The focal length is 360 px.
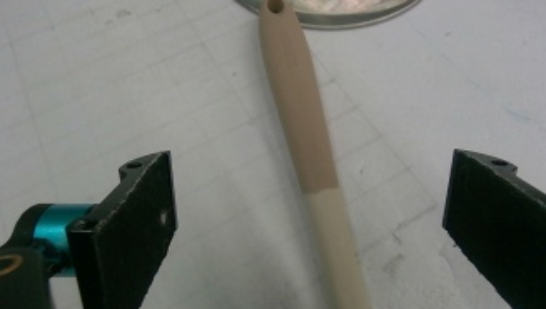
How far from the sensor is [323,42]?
0.198 meters

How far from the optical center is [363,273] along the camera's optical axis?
141 millimetres

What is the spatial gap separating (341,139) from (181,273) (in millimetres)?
91

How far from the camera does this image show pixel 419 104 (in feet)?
0.582

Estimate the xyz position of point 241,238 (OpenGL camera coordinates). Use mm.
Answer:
(-13, -34, -149)

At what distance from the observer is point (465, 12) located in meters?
0.206

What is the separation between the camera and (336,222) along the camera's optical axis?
14.7 centimetres

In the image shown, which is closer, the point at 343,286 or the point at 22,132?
the point at 343,286

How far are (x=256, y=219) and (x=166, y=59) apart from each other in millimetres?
103

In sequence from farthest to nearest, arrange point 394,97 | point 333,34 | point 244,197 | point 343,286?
point 333,34
point 394,97
point 244,197
point 343,286

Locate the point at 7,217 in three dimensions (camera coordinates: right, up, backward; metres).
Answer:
(-0.115, -0.028, -0.156)

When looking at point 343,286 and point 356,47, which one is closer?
point 343,286

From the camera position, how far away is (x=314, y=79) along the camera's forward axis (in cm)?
17.3

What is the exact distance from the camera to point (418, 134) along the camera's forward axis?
16.9 cm

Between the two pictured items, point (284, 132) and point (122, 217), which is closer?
point (122, 217)

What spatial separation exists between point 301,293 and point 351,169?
0.188ft

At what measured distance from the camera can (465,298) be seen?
5.34 inches

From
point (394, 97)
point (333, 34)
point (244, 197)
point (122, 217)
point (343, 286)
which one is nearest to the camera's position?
point (122, 217)

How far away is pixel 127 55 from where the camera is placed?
19.7 centimetres

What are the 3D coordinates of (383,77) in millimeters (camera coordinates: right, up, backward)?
(56, 39, -186)

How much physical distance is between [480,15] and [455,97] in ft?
0.206

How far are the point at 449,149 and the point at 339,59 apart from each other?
7.1 cm

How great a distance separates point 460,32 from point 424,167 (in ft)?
0.293
